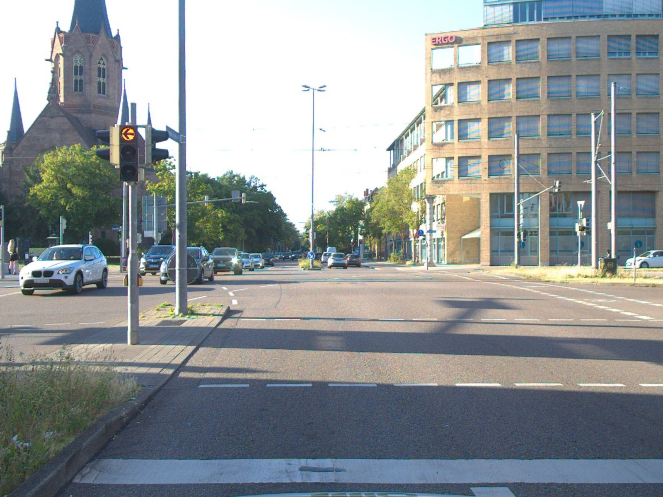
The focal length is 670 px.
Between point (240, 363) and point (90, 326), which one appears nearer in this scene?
point (240, 363)

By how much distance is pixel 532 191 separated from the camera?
213 ft

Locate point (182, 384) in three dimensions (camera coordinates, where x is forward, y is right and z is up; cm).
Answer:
(739, -164, -143)

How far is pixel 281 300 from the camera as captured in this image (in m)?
17.8

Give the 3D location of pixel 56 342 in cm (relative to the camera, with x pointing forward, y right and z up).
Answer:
(1077, -443, -144)

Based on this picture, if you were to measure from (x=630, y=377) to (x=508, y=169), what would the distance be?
59342mm

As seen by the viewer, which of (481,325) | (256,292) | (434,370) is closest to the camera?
(434,370)

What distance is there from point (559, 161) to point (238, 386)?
61.9 metres

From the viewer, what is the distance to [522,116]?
64588mm

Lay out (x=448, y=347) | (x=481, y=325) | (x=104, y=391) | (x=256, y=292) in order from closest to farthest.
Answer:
(x=104, y=391) → (x=448, y=347) → (x=481, y=325) → (x=256, y=292)

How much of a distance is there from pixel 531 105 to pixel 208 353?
6049cm

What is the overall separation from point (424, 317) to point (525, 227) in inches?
2139

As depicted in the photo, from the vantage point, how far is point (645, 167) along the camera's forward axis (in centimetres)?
6353

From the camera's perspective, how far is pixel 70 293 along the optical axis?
22.0 m

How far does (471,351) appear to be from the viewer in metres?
9.58

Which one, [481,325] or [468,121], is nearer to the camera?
[481,325]

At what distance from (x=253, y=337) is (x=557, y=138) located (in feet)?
193

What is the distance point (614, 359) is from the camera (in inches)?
358

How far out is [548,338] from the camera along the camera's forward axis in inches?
435

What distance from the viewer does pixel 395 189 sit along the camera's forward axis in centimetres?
7769

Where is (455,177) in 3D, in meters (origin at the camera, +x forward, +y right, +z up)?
(66.32, 12.29, 6.71)

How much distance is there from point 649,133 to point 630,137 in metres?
1.97

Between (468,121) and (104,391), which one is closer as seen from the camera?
(104,391)
